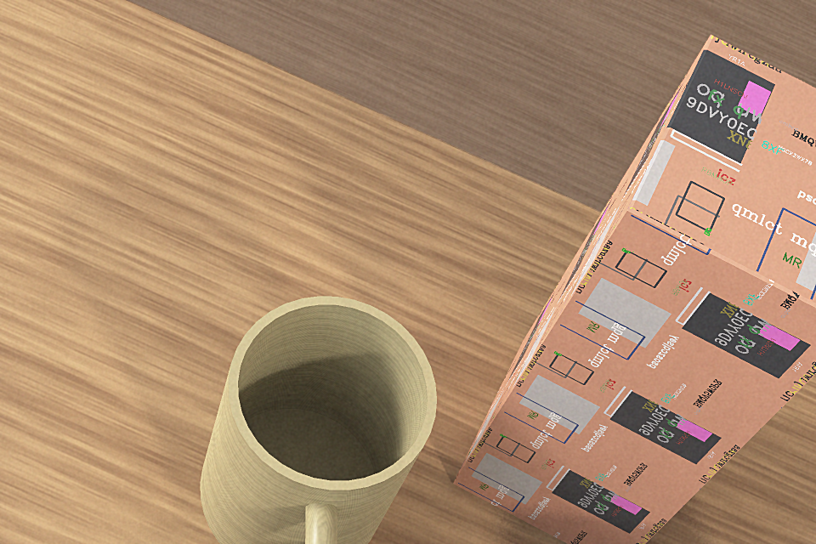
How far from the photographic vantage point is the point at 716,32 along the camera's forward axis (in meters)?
1.666

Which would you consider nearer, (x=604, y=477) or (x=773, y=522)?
(x=604, y=477)

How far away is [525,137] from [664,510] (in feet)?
3.348

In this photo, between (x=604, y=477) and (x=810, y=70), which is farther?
(x=810, y=70)

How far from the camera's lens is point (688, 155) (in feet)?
1.484

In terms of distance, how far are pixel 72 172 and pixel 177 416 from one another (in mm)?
106

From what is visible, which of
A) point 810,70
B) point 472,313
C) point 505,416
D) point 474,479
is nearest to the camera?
point 505,416

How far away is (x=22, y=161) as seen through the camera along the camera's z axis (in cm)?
64.0

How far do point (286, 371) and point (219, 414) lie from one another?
46 mm

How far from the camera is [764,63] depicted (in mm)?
473

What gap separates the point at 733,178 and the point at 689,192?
14 millimetres

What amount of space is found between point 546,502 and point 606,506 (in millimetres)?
26

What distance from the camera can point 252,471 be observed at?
52.1 centimetres

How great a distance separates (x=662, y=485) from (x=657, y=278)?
0.113m

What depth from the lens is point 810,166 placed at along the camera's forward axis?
459 mm

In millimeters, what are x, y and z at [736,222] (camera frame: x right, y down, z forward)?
(86, -13, 445)

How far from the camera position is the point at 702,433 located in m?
0.512

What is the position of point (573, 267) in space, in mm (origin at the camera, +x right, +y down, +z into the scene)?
(55, -2, 561)

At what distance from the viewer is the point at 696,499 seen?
2.074 feet

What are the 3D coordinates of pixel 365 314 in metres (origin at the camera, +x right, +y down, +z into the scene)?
(-0.014, 0.013, 0.541)

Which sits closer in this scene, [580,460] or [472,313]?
[580,460]

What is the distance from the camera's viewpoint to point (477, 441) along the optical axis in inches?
23.48

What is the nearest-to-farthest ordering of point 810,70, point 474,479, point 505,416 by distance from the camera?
point 505,416, point 474,479, point 810,70
